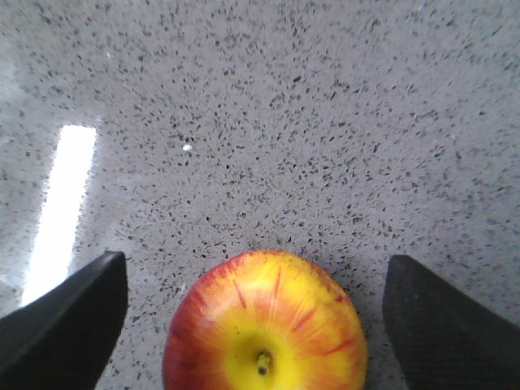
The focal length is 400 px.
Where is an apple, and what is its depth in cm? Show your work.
Pixel: (266, 321)
Edges: (171, 320), (359, 320)
Span in pixels = 359 - 171 = 188 px
Real span ≈ 6.4 cm
Depth = focal length * real span / span in pixels = 400 * 6.4 / 188 = 13.6 cm
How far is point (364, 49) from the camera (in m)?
0.217
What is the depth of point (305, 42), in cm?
21.9
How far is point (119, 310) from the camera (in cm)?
11.2
